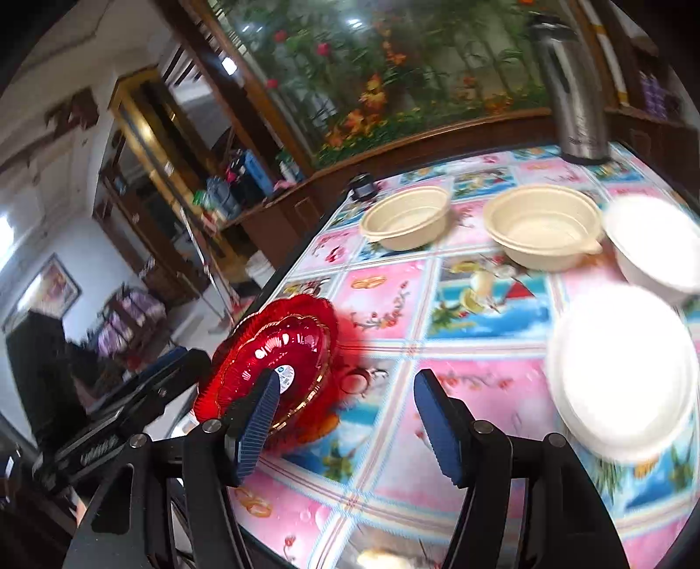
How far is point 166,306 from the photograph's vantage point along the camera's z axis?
348.1cm

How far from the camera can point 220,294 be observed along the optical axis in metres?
2.41

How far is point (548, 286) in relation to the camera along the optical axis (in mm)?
212

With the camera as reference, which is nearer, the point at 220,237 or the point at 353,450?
the point at 353,450

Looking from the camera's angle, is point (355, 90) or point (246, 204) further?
point (246, 204)

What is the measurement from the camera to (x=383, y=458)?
0.597ft

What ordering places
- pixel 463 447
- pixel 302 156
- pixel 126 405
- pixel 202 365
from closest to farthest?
pixel 463 447, pixel 126 405, pixel 202 365, pixel 302 156

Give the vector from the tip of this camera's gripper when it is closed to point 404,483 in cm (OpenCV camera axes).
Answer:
(4.1, 9.4, 2.9)

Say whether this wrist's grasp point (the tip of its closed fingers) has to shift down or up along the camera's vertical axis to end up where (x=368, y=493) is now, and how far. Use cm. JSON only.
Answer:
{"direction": "down", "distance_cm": 10.6}

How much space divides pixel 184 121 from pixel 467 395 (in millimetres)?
2599

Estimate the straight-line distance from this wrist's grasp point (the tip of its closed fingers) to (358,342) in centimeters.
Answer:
16.3

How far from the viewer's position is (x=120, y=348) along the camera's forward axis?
213.7 cm

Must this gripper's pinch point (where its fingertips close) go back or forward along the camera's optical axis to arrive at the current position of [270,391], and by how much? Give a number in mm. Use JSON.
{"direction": "back", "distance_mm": 24}

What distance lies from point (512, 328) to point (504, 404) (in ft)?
0.24

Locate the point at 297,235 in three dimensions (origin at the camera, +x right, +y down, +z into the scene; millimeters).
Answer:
(-301, -415, 1619)

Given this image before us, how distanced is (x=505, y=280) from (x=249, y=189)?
176.1cm

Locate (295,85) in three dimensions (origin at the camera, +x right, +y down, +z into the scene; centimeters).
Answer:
(-27.8, -119.9, 111.0)

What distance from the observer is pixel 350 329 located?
1.026 ft

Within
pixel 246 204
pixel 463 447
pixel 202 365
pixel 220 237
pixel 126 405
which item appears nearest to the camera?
pixel 463 447

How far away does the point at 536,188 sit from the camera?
25.6 cm

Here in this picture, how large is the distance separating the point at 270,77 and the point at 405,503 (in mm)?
1771

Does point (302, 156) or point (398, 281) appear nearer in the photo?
point (398, 281)

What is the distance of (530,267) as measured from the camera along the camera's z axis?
0.747 ft

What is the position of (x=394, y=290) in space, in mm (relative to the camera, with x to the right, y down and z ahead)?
(60, -14, 324)

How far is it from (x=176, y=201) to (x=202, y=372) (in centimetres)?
241.4

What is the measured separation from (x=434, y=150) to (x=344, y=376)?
1.23m

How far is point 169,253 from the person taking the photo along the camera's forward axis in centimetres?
305.1
